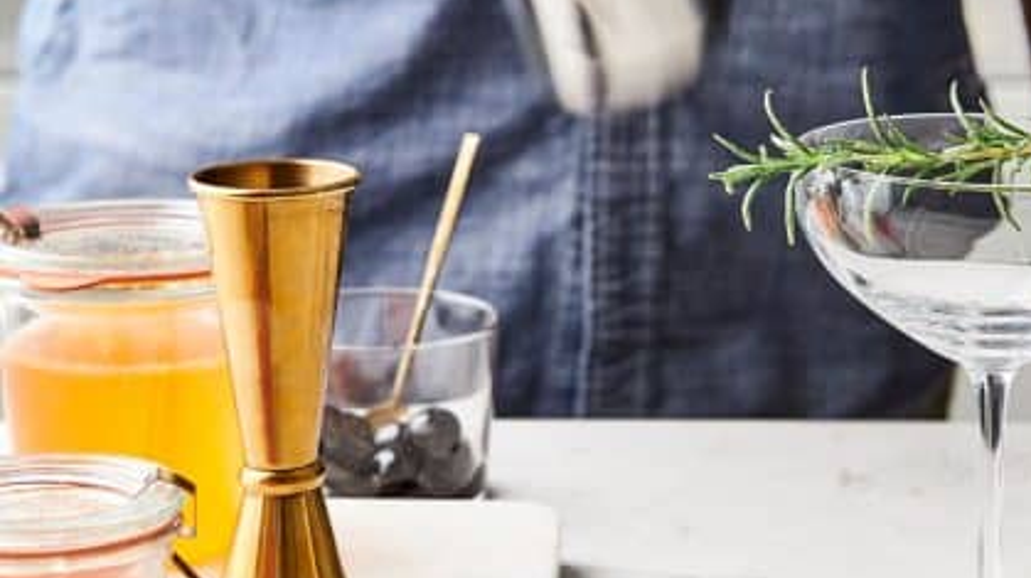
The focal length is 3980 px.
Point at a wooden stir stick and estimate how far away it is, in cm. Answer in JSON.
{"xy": [429, 276], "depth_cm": 123.0}
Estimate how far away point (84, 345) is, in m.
1.156
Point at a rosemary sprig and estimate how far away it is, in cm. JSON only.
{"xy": [916, 166], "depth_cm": 103.3}
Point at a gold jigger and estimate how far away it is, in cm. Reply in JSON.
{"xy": [279, 394], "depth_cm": 105.9}
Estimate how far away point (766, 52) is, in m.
1.529
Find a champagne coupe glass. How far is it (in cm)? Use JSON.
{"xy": [995, 328], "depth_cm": 101.3}
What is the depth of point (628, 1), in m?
1.052
